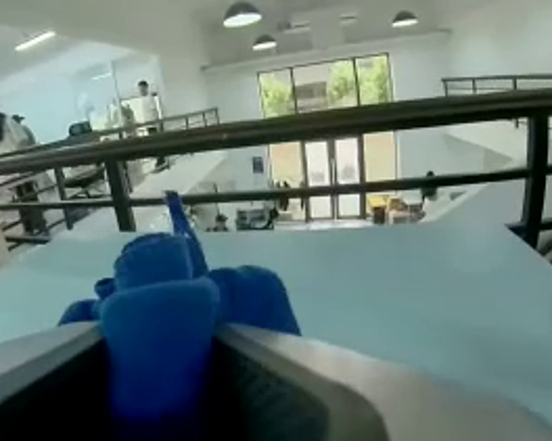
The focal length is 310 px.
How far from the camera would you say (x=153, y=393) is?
91mm

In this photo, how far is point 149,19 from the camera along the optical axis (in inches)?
169.28

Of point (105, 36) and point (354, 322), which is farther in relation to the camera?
point (105, 36)

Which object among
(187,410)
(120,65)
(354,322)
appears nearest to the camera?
(187,410)

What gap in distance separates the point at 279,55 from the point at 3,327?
7.45m

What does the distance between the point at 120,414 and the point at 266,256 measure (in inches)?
24.93

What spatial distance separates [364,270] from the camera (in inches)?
25.38

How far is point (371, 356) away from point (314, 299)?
15.2 cm

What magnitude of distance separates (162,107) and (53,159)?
15.305 ft

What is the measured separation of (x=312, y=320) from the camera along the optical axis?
0.51m

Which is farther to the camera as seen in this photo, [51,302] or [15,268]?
[15,268]

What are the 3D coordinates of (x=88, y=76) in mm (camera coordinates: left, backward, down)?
(3549, -4913, -2829)

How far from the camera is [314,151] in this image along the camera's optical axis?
8.69m

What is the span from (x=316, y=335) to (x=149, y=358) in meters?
0.42

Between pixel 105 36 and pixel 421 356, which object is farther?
pixel 105 36

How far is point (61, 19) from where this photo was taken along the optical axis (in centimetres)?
241.8

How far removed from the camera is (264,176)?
8.83 m

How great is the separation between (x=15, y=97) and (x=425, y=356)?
7308mm

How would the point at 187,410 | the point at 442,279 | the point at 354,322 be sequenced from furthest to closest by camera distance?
the point at 442,279
the point at 354,322
the point at 187,410

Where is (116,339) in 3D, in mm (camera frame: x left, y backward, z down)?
(47, -88, 39)

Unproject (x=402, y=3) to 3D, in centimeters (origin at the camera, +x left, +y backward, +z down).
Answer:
(-293.2, -575.7, -423.8)

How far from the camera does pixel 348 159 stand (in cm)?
891.3

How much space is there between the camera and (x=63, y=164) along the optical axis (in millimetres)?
1015
